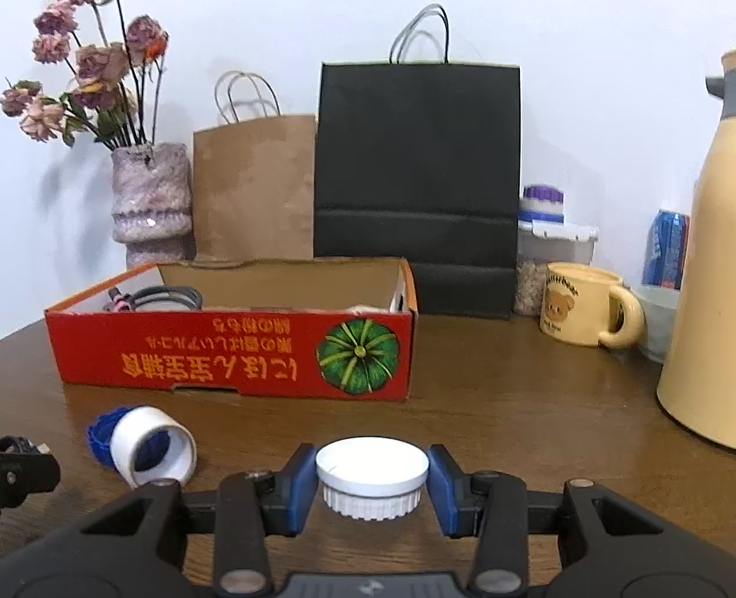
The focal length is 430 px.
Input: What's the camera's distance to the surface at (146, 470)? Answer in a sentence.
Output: The estimated depth of the surface at (146, 470) from the camera is 20.8 cm.
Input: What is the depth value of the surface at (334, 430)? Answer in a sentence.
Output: The camera sees the surface at (334, 430) at a depth of 27.8 cm.
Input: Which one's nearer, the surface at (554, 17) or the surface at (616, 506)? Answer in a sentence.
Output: In the comparison between the surface at (554, 17) and the surface at (616, 506), the closer to the camera is the surface at (616, 506).
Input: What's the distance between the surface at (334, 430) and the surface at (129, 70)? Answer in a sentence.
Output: The surface at (334, 430) and the surface at (129, 70) are 55.7 cm apart.
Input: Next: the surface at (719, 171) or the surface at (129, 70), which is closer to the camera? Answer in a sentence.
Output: Looking at the surface at (719, 171) and the surface at (129, 70), what sits nearer the lens is the surface at (719, 171).
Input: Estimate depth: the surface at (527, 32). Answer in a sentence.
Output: The photo places the surface at (527, 32) at a depth of 53.4 cm.
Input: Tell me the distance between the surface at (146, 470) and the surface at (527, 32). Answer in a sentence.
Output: As the crow flies, the surface at (146, 470) to the surface at (527, 32) is 69.8 cm.
